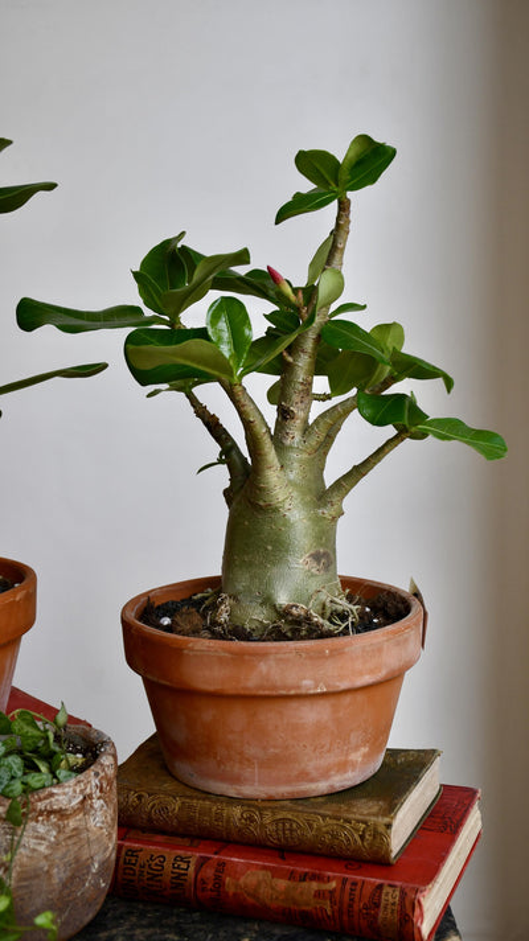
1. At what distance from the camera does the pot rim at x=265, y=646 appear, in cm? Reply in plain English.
The pot rim at x=265, y=646 has a depth from the camera of 82.6 cm.
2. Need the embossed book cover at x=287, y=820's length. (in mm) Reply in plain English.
The object referred to as the embossed book cover at x=287, y=820 is roughly 186 mm long.
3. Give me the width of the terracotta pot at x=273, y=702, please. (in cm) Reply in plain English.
From the image, the width of the terracotta pot at x=273, y=702 is estimated at 14.8 cm.
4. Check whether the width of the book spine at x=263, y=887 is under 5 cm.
yes
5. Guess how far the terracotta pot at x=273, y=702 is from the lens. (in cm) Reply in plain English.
The distance between the lens and the terracotta pot at x=273, y=702 is 83.8 cm.
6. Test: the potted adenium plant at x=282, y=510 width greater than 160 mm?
yes
